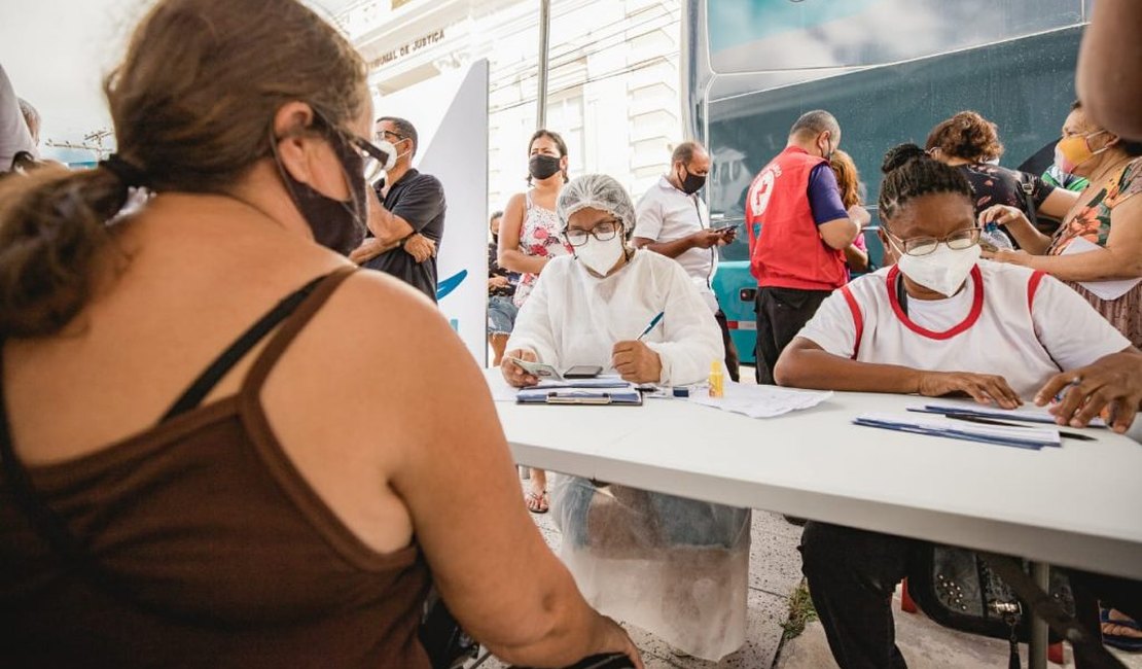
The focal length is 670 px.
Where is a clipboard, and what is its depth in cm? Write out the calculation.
Location: (580, 396)
Opposite edges: (515, 396), (641, 397)
Size in pixels = √((641 - 515)² + (397 - 396)²) = 126 px
Real size ≈ 22.5 cm
Depth = focal length · real size / size in pixels = 670 · 22.5 / 126 = 119.6 cm
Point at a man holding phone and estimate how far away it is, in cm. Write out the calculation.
Location: (686, 231)
Opposite edges: (675, 148), (733, 379)
Size in pixels = √((733 - 675)² + (379 - 148)²) = 238 px
Real size ≈ 84.8 cm
Depth = focal length · real size / size in pixels = 670 · 84.8 / 238 = 238.7 cm
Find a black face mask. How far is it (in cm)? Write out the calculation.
Location: (330, 210)
Opposite edges: (331, 134), (345, 254)
Size in pixels = √((345 - 331)² + (254 - 134)²) = 121 px
Real size ≈ 12.8 cm
Depth = focal length · real size / size in pixels = 670 · 12.8 / 121 = 70.9 cm
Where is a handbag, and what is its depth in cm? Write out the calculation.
Location: (997, 601)
Opposite edges: (911, 566), (1120, 665)
Size in pixels = √((1120 - 911)² + (665 - 566)²) = 231 px
Real size ≈ 31.3 cm
Depth = focal length · real size / size in pixels = 670 · 31.3 / 231 = 90.8 cm
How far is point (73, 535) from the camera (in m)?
0.529
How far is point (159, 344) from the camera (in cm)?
53.7
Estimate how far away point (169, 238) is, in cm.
57.2
